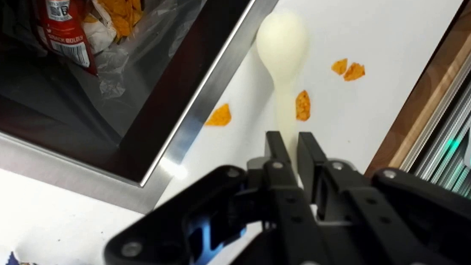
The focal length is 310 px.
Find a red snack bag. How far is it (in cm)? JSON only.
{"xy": [62, 21], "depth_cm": 37.0}
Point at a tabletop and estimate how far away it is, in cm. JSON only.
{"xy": [395, 17], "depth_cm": 29.6}
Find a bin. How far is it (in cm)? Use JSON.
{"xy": [237, 47], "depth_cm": 21.9}
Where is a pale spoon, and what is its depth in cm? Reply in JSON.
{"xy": [283, 64], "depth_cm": 19.3}
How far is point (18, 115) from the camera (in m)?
0.200
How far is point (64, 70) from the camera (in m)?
0.466
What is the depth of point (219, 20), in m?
0.236
